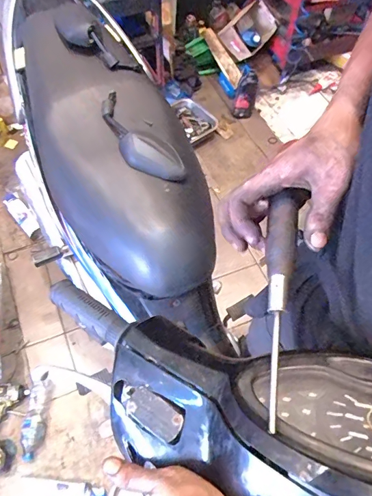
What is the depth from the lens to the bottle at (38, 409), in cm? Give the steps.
Edges: (41, 367), (27, 462)
True size across the view ~ 31.1 cm
Apparent size = sqrt((41 - 27)**2 + (462 - 367)**2) = 96 px
Focal length ~ 390 px
Depth = focal length * true size / apparent size = 390 * 31.1 / 96 = 126.3 cm
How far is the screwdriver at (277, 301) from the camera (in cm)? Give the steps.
Edges: (303, 189), (269, 432)
True size across the view ~ 20.1 cm
Apparent size = sqrt((303 - 269)**2 + (432 - 189)**2) = 245 px
Depth = focal length * true size / apparent size = 390 * 20.1 / 245 = 32.0 cm
